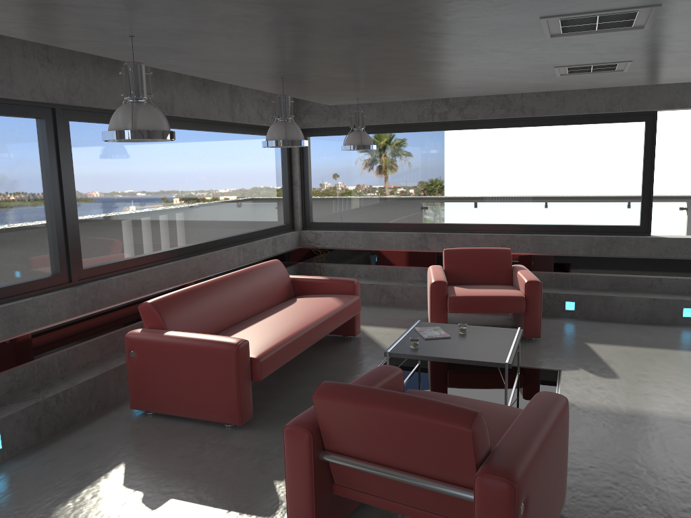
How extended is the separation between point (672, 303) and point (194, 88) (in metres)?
5.89

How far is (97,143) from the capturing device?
5336 mm

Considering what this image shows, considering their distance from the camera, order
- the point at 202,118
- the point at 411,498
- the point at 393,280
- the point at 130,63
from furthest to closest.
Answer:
the point at 393,280
the point at 202,118
the point at 130,63
the point at 411,498

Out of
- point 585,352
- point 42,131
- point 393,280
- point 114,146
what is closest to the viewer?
point 42,131

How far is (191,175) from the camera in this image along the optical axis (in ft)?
21.8

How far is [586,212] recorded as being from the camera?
7606mm

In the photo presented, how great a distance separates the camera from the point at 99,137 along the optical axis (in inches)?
211

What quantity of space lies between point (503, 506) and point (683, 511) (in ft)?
5.04

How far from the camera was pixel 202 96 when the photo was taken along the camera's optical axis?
21.4 feet

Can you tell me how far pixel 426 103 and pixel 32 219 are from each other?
16.7 feet

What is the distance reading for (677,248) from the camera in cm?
713

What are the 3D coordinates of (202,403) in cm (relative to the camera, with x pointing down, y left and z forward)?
(108, 107, 447)

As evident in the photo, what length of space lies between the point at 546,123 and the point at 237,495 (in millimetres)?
6004

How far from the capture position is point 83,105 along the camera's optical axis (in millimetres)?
4981

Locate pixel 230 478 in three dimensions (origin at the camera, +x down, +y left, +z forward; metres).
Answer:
(1.37, 0.72, 3.74)

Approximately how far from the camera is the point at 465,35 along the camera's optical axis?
3.47 meters

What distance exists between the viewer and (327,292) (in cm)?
665

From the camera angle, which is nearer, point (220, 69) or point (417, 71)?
point (220, 69)

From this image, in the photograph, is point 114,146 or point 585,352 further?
point 585,352

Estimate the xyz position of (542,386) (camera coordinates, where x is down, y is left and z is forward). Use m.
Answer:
(1.09, -1.69, 5.14)

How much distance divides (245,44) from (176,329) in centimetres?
238

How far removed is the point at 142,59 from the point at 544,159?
5397 mm

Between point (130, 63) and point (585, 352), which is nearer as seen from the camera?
point (130, 63)
